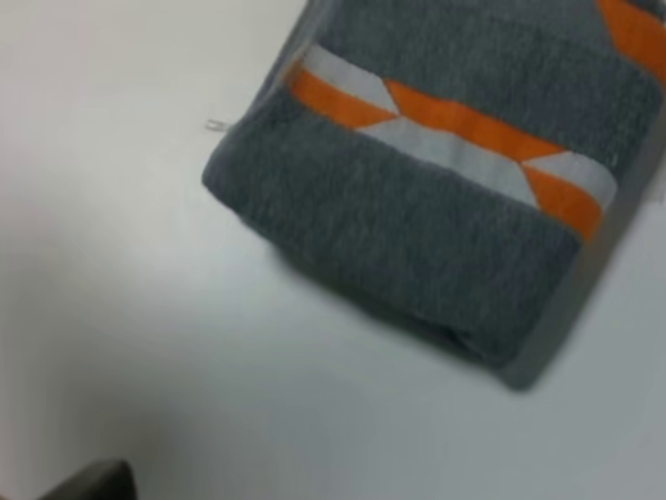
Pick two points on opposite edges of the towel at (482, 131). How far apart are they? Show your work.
Real size: about 17.3 cm
Edge pixels: (295, 28), (611, 202)
Apparent size = sqrt((611 - 295)^2 + (202 - 28)^2) = 361 px
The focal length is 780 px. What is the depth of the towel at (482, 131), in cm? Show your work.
Distance = focal length * real size / apparent size = 780 * 17.3 / 361 = 37.4 cm
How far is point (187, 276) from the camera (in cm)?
37.5
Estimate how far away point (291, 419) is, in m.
0.360
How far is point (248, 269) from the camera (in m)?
0.373
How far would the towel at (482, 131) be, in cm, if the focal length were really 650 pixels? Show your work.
Distance = focal length * real size / apparent size = 650 * 17.3 / 361 = 31.1 cm
